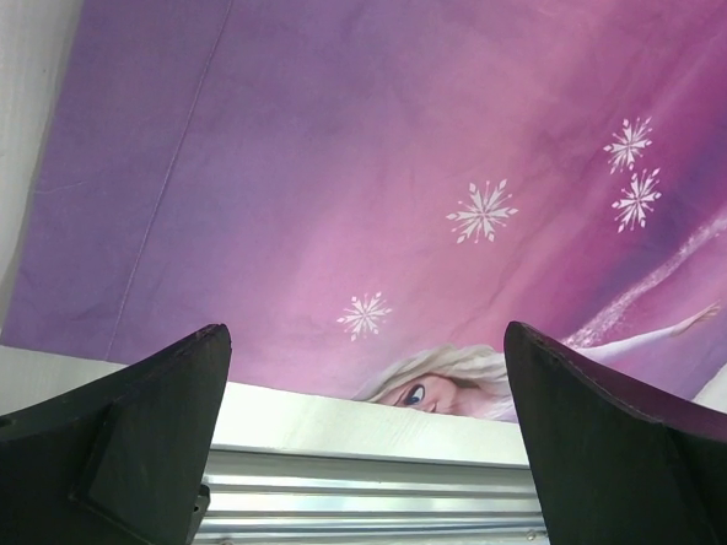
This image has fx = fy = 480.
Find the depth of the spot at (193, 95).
0.204 m
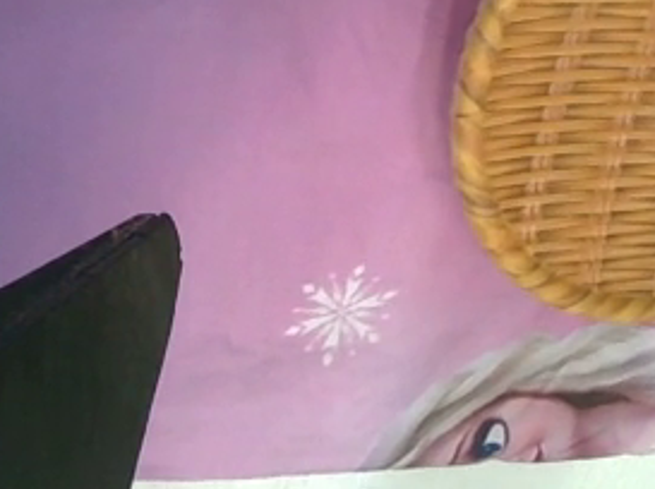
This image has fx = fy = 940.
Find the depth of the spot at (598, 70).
0.251 m
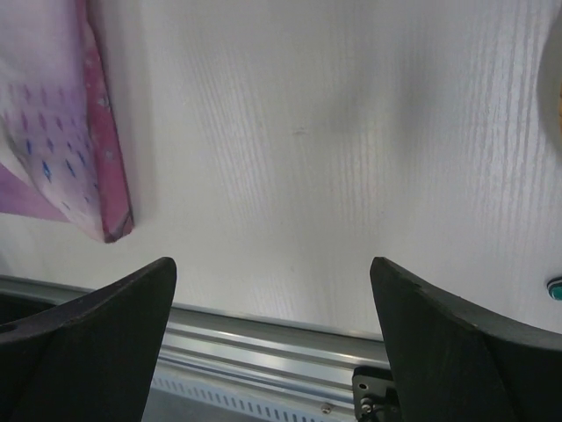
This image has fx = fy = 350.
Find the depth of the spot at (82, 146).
0.277 m
